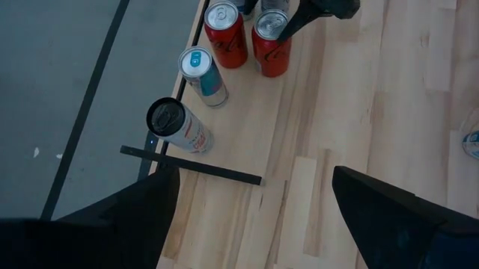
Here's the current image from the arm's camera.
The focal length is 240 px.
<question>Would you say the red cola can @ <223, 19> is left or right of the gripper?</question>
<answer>left</answer>
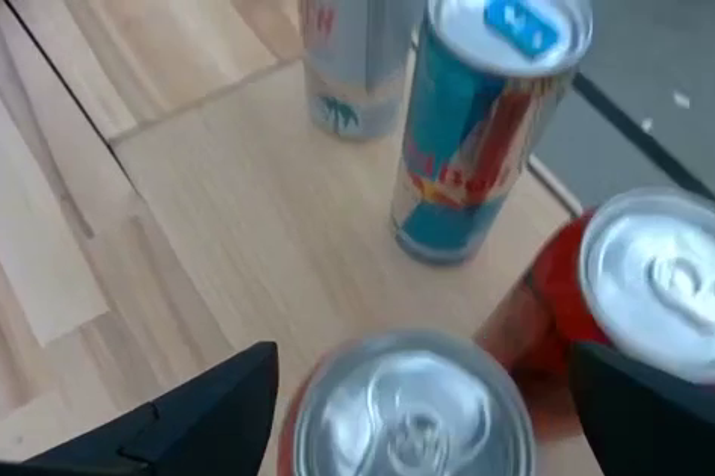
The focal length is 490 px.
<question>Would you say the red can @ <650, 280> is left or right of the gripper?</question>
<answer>right</answer>
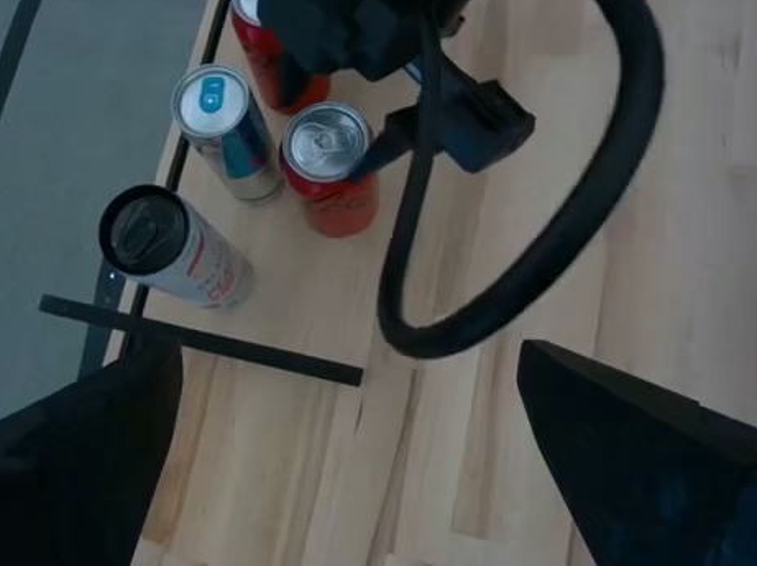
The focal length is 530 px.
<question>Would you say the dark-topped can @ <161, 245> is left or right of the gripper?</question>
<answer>left</answer>
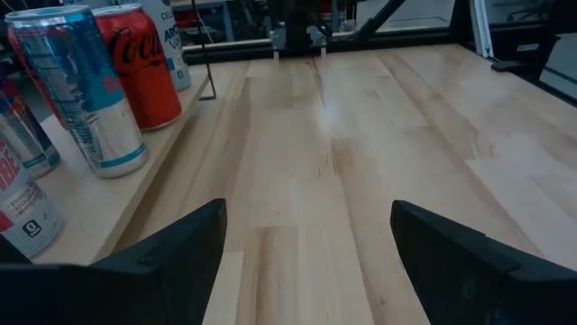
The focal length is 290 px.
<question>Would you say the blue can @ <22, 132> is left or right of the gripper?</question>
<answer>left</answer>
